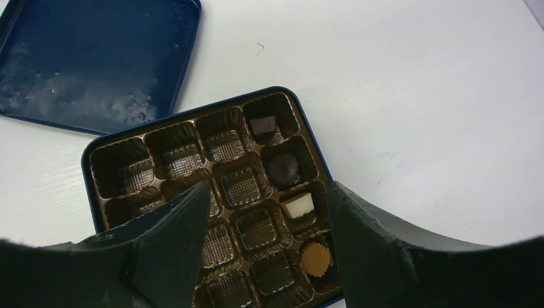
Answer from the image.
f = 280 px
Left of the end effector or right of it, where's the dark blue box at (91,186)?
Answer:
That's left.
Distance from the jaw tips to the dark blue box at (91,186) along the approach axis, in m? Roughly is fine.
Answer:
Approximately 0.03 m.
